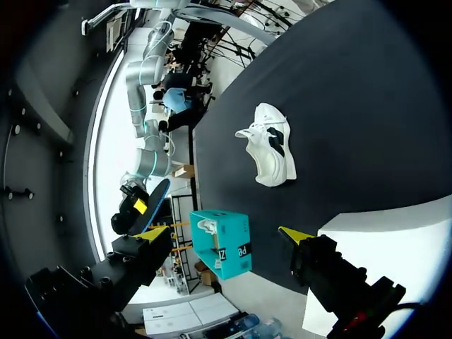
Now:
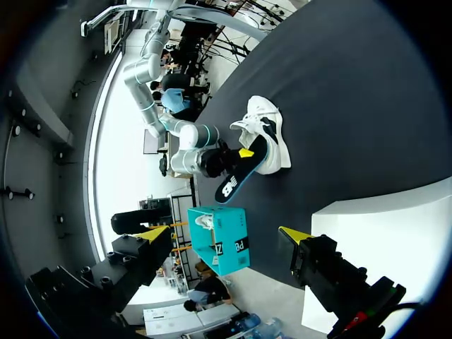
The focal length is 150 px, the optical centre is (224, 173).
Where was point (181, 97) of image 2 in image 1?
[183, 97]
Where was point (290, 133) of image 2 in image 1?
[297, 144]
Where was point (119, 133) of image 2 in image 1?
[120, 132]
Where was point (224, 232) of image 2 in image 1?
[228, 237]
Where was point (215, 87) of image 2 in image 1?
[217, 87]
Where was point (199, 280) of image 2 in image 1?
[198, 280]
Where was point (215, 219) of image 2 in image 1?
[218, 226]
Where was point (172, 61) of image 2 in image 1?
[174, 61]
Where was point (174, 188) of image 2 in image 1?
[175, 187]
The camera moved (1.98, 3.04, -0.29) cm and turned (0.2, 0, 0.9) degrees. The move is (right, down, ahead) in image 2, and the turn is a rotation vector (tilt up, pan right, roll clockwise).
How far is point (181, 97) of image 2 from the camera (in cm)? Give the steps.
Match in image 1: (183, 97)
Lens distortion: too large to triangulate
Depth by eye ≈ 241.5 cm
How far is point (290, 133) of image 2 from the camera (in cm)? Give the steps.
Match in image 1: (297, 144)
Lens distortion: too large to triangulate
Depth by eye ≈ 41.1 cm
